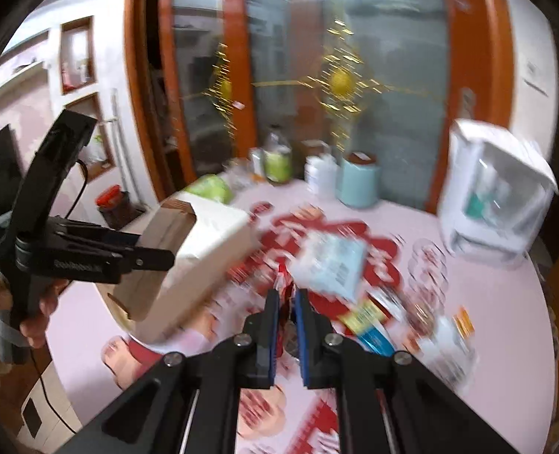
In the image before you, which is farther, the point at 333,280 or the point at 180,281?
the point at 333,280

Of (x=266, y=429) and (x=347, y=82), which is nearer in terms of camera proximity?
(x=266, y=429)

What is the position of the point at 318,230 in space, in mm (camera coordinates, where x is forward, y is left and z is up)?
(522, -90, -8)

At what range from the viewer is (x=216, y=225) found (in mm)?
463

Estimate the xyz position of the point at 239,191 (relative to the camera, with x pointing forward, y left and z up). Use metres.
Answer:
(0.706, 0.127, 0.112)

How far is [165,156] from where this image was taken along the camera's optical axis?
1.252 meters

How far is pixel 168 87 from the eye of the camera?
2.785 ft

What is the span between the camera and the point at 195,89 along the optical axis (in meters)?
0.811

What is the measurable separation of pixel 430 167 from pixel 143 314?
703 millimetres

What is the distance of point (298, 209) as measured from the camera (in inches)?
23.60

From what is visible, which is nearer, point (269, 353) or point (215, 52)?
point (269, 353)

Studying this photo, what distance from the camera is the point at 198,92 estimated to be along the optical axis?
812 mm

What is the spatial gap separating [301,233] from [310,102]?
0.405 meters

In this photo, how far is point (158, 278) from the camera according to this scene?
18.1 centimetres

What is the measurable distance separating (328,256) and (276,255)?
10.9cm

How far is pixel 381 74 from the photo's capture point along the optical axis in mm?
453

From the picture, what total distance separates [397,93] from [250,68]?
1.520 feet
